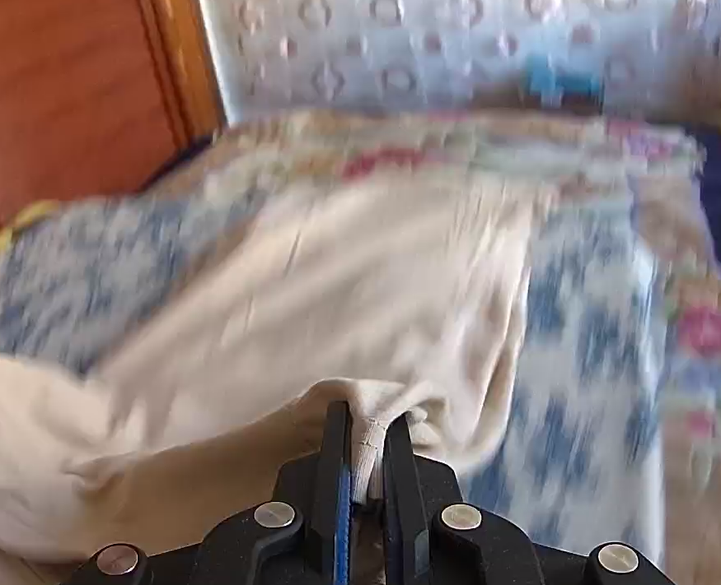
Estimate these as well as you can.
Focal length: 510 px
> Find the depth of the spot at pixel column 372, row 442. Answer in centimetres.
10.7 cm
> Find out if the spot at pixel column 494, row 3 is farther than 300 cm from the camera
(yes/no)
no
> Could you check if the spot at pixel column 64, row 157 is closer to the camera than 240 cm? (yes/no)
yes
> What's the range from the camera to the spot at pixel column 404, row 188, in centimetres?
38.5 cm
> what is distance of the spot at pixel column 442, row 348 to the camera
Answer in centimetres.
26.3 cm
